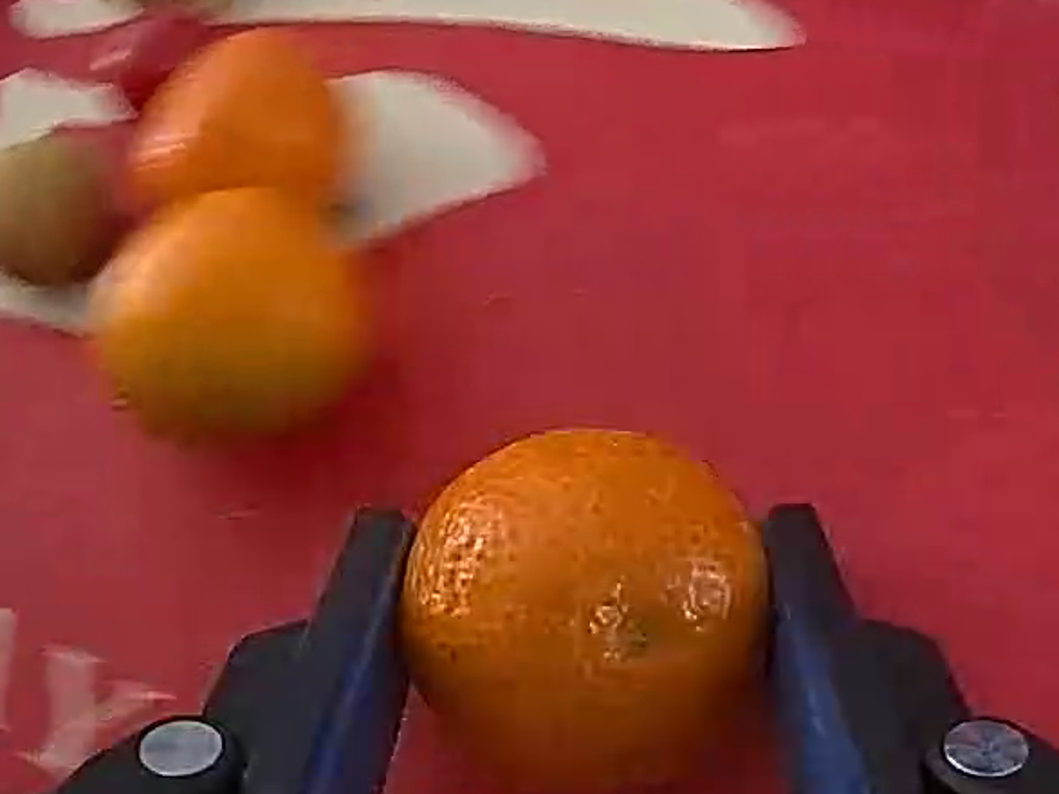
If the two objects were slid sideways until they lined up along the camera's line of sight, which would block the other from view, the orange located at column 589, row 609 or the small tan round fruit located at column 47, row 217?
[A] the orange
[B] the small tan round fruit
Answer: A
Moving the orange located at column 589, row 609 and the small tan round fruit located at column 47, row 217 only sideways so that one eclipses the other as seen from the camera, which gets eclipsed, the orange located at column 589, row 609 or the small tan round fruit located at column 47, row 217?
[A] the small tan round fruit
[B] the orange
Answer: A
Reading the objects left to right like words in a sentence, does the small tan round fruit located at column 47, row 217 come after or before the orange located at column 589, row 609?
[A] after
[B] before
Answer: B
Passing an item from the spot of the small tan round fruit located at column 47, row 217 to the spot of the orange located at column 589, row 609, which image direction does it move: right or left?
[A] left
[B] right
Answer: B
